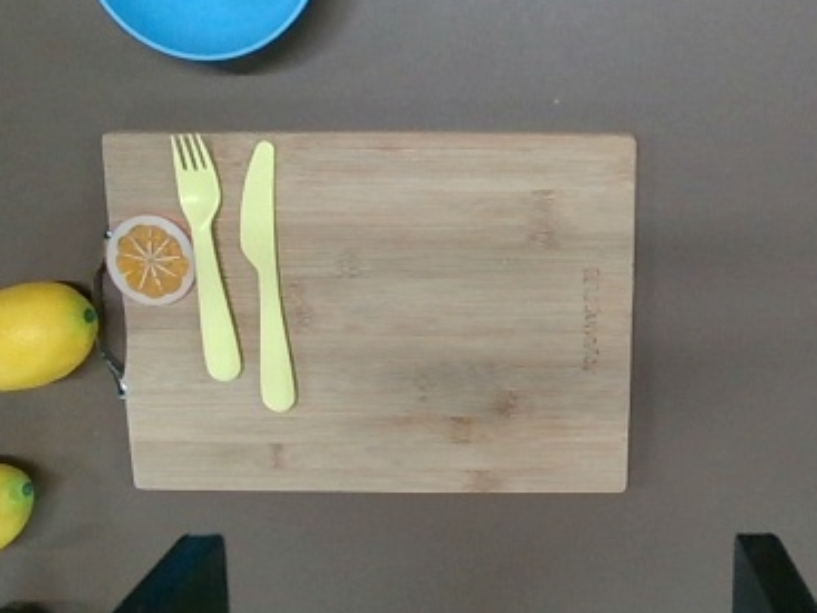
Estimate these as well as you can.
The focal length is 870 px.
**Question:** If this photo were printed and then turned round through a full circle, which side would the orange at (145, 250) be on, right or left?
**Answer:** left

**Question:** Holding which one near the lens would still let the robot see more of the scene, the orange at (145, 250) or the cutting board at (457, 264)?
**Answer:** the orange

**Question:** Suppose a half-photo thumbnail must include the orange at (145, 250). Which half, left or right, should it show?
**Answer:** left

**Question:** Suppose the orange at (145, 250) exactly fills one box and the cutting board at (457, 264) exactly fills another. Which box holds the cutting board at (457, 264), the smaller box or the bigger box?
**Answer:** the bigger box

